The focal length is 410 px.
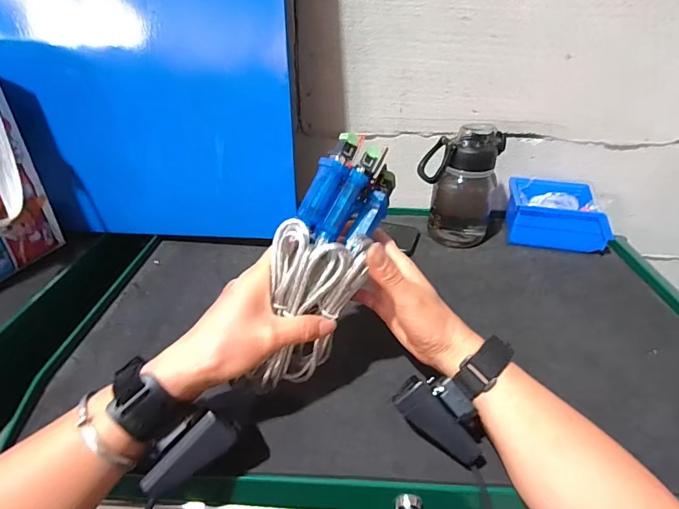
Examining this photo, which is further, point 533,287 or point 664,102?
point 664,102

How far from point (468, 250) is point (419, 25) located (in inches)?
12.83

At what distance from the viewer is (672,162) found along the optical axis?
659 mm

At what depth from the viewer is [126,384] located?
0.906ft

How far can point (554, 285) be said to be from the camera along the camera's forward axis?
0.548m

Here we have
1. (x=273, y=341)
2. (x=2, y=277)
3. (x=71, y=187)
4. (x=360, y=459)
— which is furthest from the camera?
(x=71, y=187)

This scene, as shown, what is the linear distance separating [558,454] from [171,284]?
46.0cm

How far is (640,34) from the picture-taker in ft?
1.844

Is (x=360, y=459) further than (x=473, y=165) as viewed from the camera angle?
No

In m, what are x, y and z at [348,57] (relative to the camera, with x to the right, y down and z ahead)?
(0.013, -0.286, 0.596)

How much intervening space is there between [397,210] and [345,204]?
15.53 inches

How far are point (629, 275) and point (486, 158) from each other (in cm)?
25.0

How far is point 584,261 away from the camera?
0.593 m

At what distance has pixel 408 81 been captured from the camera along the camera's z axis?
0.610 meters

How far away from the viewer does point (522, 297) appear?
1.743 feet

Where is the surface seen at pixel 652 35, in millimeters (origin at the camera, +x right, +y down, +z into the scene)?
(427, -299, 561)

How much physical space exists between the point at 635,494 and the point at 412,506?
0.155m

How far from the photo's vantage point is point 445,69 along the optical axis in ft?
1.971

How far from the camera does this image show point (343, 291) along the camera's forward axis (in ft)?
1.093

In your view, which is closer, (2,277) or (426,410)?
(426,410)

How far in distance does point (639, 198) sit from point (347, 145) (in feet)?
2.012

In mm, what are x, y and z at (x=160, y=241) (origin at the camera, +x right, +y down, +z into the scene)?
(-271, -19, 624)

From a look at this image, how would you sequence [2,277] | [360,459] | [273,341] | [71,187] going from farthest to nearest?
[71,187] → [2,277] → [360,459] → [273,341]
